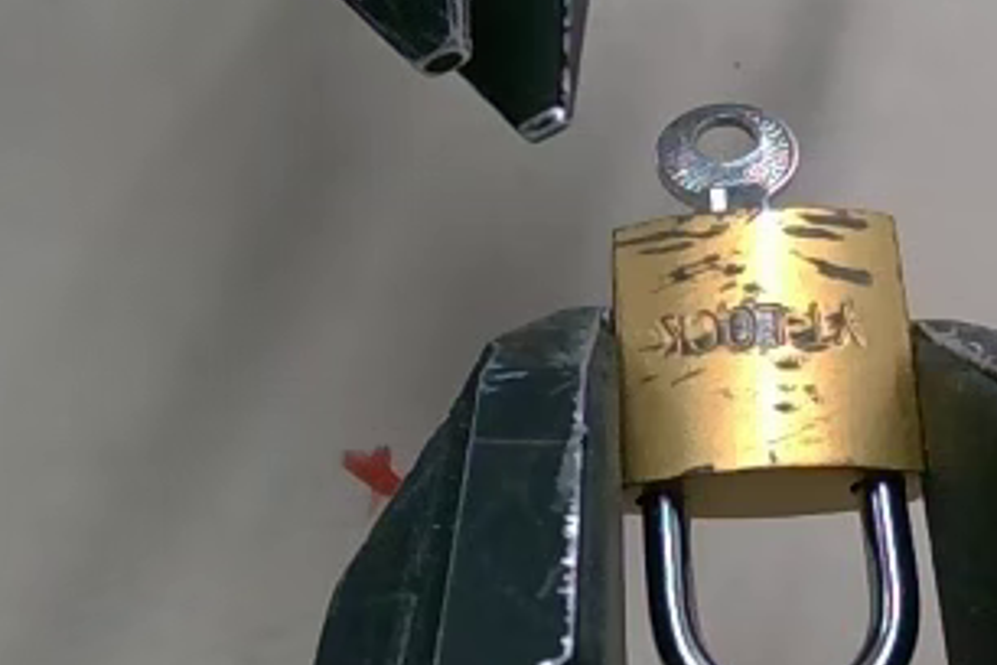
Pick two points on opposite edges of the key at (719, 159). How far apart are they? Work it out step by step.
True size ≈ 1.2 cm
Endpoints: (659, 159), (796, 159)
Apparent size = 796 − 659 = 137 px
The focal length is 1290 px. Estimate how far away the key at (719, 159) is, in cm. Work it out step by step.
Distance = focal length × true size ÷ apparent size = 1290 × 1.2 ÷ 137 = 11.3 cm
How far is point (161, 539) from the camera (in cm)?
17.2
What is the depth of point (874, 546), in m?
0.100
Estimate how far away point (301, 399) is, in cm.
18.7
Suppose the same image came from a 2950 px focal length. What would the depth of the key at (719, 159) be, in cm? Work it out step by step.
Distance = focal length × true size ÷ apparent size = 2950 × 1.2 ÷ 137 = 25.8 cm
